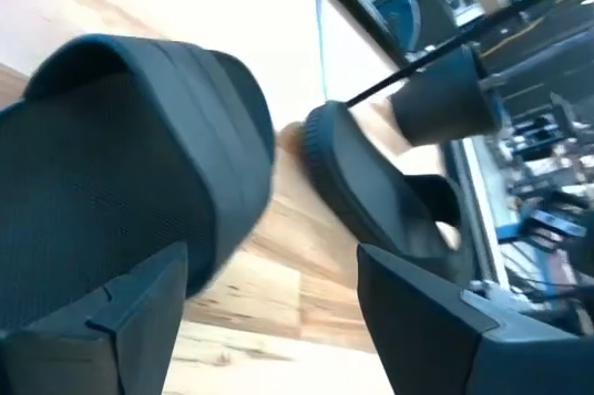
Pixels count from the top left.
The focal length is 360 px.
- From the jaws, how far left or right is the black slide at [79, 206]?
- 0.079 meters to the left
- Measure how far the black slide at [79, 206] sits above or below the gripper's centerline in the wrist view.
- 0.002 meters up
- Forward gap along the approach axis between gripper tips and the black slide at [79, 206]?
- 0.041 meters
